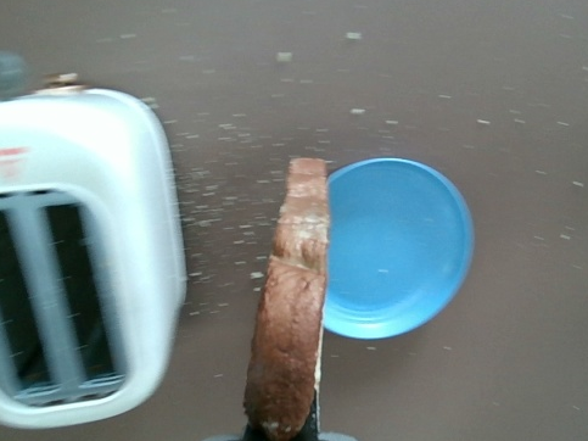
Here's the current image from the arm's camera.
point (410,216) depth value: 49.6 cm.
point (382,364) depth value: 55.0 cm.
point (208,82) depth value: 43.5 cm.
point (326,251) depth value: 14.4 cm.
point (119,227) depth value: 29.8 cm.
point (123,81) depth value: 42.4 cm.
